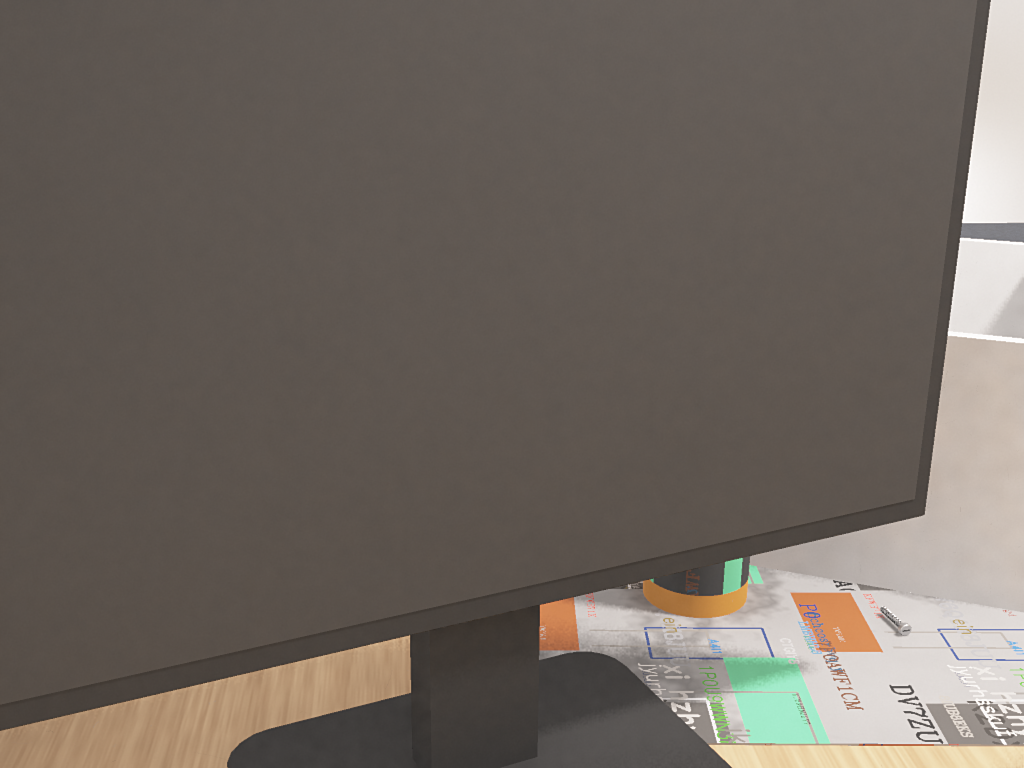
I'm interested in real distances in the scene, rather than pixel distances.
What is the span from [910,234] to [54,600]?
0.41m

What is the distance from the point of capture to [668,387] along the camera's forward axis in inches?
21.31

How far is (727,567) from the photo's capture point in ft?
2.38

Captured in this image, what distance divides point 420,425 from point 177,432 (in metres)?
0.10

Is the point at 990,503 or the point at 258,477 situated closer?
the point at 258,477

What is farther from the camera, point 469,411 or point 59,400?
point 469,411

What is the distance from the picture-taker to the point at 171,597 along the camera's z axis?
1.531ft

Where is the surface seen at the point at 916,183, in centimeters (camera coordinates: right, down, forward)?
(19.1, -9.4, 57.0)

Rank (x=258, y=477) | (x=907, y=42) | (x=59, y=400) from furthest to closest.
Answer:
1. (x=907, y=42)
2. (x=258, y=477)
3. (x=59, y=400)

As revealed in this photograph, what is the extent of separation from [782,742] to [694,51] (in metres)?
0.35

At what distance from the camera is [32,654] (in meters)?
0.45

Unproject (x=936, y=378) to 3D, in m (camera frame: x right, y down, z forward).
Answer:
(0.216, -0.003, 0.615)

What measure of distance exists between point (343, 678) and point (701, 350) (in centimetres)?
28.2

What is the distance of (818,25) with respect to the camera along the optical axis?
1.704 ft

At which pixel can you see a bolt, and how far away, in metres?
[901,626], 0.713 metres

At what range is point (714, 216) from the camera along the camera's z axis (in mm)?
525

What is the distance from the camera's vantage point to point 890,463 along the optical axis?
61.7cm

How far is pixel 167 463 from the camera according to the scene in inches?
17.72
